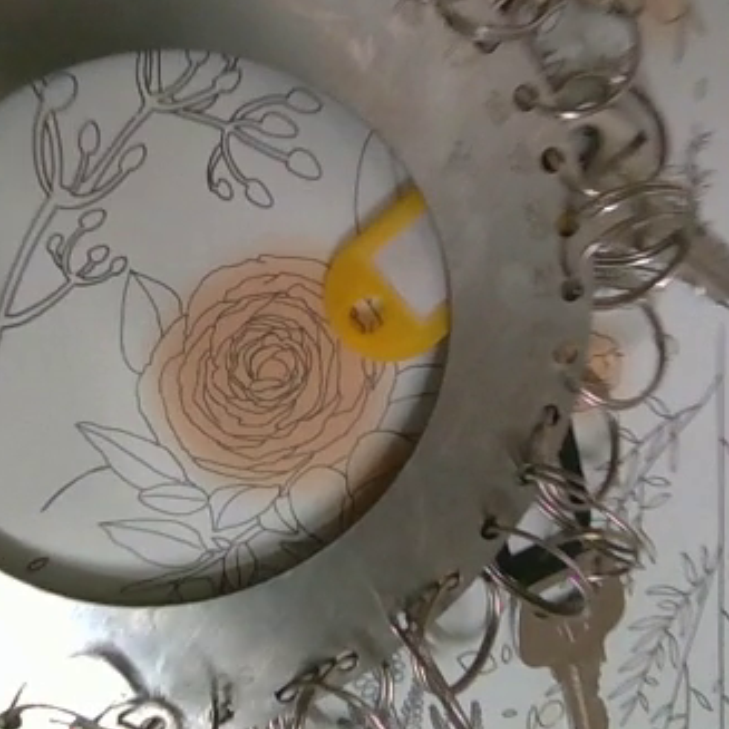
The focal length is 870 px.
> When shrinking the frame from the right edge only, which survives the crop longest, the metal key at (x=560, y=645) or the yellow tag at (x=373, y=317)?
the yellow tag
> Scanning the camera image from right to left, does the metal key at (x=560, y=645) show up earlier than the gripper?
yes
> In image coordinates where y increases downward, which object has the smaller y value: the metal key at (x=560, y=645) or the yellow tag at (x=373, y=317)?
the yellow tag
